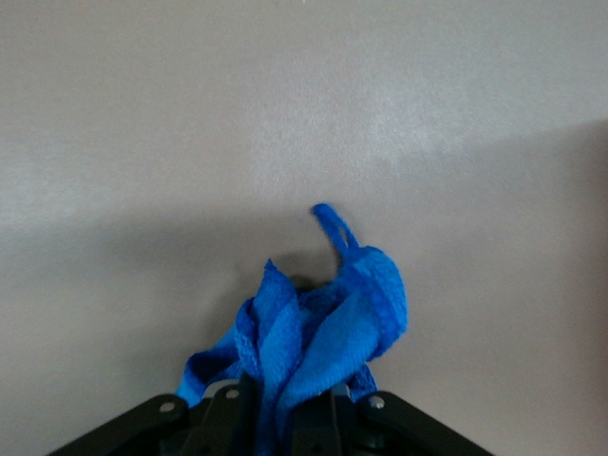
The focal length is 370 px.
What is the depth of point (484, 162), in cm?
16.2
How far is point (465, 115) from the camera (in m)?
0.16
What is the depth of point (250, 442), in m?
0.11
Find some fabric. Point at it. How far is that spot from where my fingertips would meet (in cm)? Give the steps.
Where the fingertips would meet: pixel (282, 363), depth ~ 16.4 cm
Fabric: pixel (302, 342), depth ~ 12.6 cm
Forward = object depth - fingertip depth = 12.6 - 16.4 = -3.8 cm
Right of the fingertips ~ 0.9 cm
Down from the fingertips ~ -2.1 cm
Distance = sqrt(forward**2 + right**2 + down**2) = sqrt((-3.8)**2 + 0.9**2 + (-2.1)**2) = 4.4 cm
